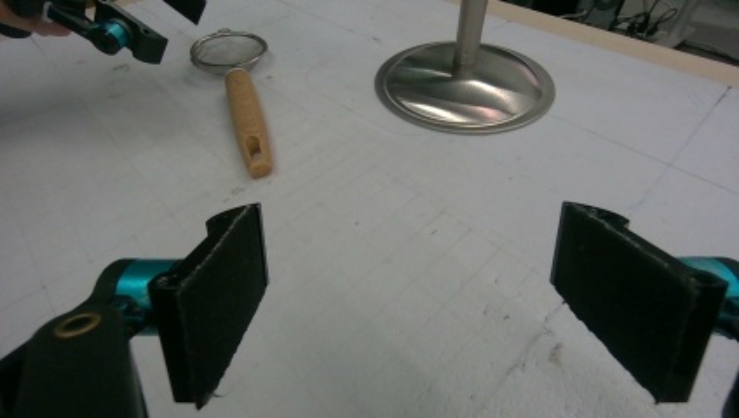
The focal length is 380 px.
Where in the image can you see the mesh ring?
[229, 49]

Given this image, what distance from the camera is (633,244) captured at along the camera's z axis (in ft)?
0.244

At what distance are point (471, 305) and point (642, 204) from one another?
0.417 feet

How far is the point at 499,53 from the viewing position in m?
0.337

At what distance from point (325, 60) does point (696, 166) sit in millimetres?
302

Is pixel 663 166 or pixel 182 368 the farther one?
pixel 663 166

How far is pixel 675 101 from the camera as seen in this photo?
289mm

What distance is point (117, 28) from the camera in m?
0.228

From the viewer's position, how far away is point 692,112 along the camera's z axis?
27.9 cm

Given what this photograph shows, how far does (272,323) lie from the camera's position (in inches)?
7.18

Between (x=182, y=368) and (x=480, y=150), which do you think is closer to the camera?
(x=182, y=368)

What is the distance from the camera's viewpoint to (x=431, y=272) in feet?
0.647

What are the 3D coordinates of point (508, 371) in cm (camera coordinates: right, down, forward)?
(6.0, 7.0, 16.2)

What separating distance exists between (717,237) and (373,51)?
11.74 inches

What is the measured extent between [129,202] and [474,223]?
0.217 m

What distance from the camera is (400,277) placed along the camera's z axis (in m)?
0.196

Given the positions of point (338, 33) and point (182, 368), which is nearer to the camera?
point (182, 368)

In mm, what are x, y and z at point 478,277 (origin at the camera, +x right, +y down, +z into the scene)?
(56, 35, 194)
